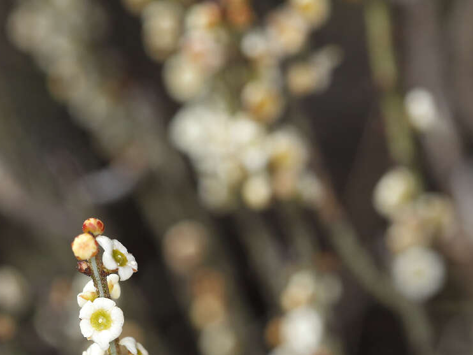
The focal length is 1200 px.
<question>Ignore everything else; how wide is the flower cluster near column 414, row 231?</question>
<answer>0.007 m</answer>
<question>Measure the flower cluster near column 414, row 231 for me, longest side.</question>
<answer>0.015 m</answer>
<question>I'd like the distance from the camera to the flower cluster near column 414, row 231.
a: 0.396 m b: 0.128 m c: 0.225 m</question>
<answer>b: 0.128 m</answer>
